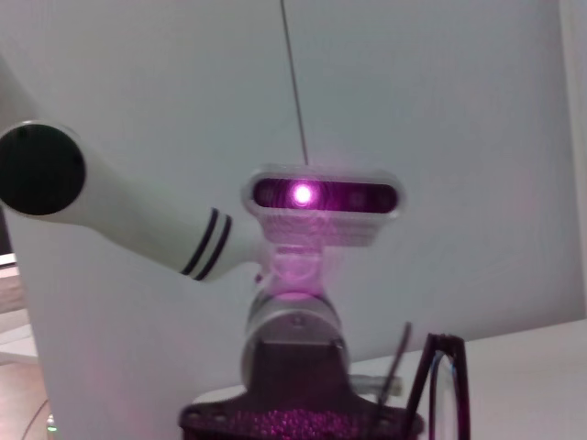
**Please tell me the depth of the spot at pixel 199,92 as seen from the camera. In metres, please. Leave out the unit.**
0.696

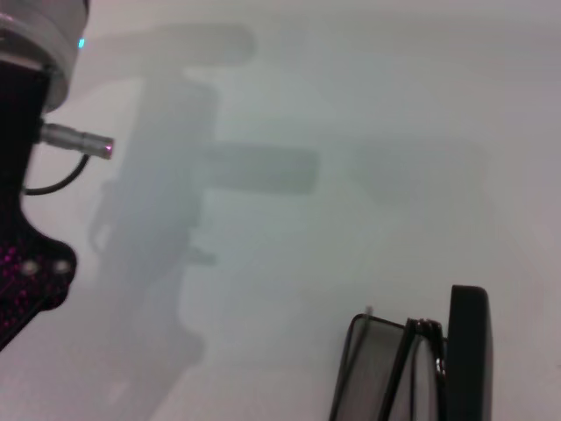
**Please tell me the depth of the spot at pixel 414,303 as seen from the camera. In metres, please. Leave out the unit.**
0.360

